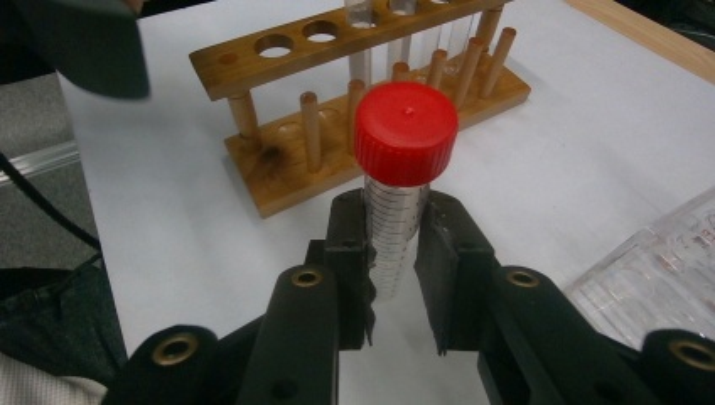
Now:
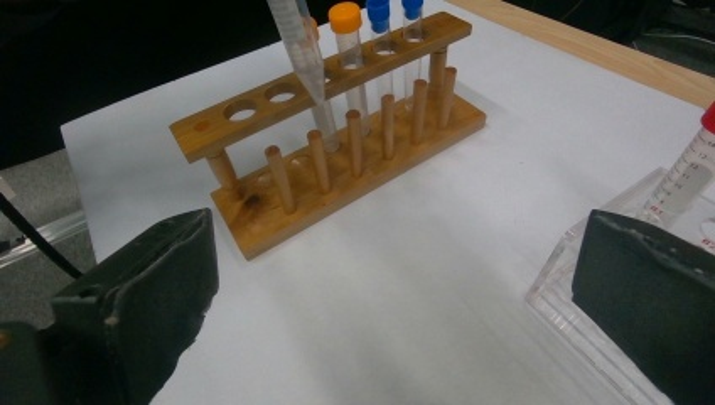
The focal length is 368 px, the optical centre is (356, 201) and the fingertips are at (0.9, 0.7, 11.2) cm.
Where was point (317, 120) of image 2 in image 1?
[353, 71]
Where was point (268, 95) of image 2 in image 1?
[306, 33]
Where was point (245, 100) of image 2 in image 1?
[279, 35]
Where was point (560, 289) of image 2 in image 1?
[611, 283]
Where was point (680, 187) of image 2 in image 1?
out of view
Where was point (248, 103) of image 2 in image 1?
[283, 39]
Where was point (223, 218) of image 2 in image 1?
[238, 169]
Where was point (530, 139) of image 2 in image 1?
[574, 120]
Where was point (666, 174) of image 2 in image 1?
out of view
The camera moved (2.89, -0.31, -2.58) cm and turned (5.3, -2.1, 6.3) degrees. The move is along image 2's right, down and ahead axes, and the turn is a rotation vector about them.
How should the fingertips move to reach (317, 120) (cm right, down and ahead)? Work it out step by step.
Match in image 1: (353, 71)
Lens distortion: small
Without the rotation = (353, 71) rotated by (-5.3, 2.1, -6.3) degrees = (354, 108)
Shift in x = 354 − 317 = 37 px
Pixels from centre = 354 − 356 = -2 px
Depth = (focal length × move right − pixels from centre × move ahead) ÷ shift = (368 × 2.89 − (-2) × (-2.58)) ÷ 37 = (1063.52 − 5.16) ÷ 37 = 1058.36 ÷ 37 = 28.6 cm
Right of the camera = (x − centre x) × depth ÷ focal length = (317 − 356) × 28.6 ÷ 368 = -3.0 cm
Down from the camera = (y − centre y) × depth ÷ focal length = (120 − 201) × 28.6 ÷ 368 = -6.3 cm
From the fingertips = (right, down, depth) − fingertips = (-3.0, -6.3, 28.6) − (0.9, 0.7, 11.2) = (-3.9, -7.0, 17.4) cm
Would closing now pinch that exact spot? no
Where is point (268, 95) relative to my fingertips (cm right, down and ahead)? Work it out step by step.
Match in image 1: (306, 33)
Lens distortion: small
Without the rotation = (306, 33) rotated by (-5.3, 2.1, -6.3) degrees = (306, 79)
Shift in x = 306 − 268 = 38 px
Pixels from centre = 306 − 356 = -50 px
Depth = (focal length × move right − pixels from centre × move ahead) ÷ shift = (368 × 2.89 − (-50) × (-2.58)) ÷ 38 = (1063.52 − 129) ÷ 38 = 934.52 ÷ 38 = 24.6 cm
Right of the camera = (x − centre x) × depth ÷ focal length = (268 − 356) × 24.6 ÷ 368 = -5.9 cm
Down from the camera = (y − centre y) × depth ÷ focal length = (95 − 201) × 24.6 ÷ 368 = -7.1 cm
From the fingertips = (right, down, depth) − fingertips = (-5.9, -7.1, 24.6) − (0.9, 0.7, 11.2) = (-6.8, -7.8, 13.4) cm
Would closing now pinch that exact spot? no
